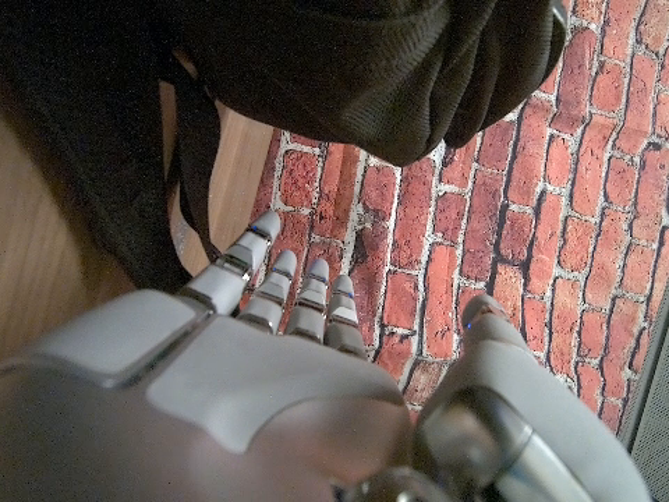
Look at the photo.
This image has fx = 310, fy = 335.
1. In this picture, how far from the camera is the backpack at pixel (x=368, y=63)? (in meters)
Maybe 0.085 m.
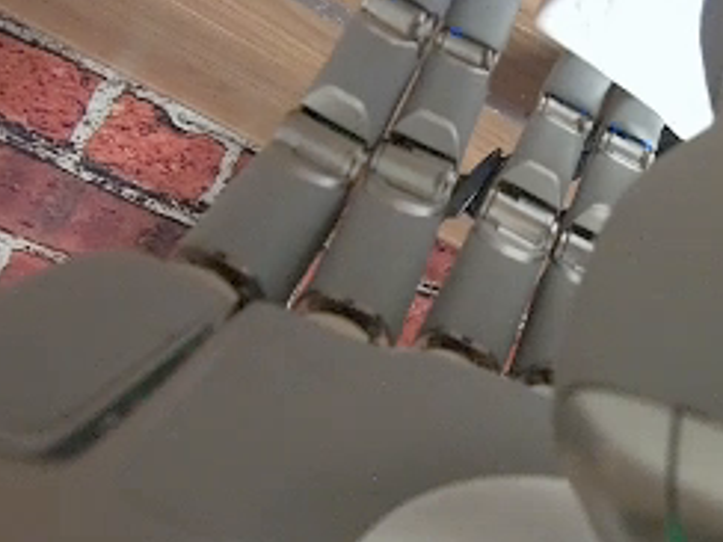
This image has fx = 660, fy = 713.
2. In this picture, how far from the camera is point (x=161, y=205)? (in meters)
Maybe 0.589 m.
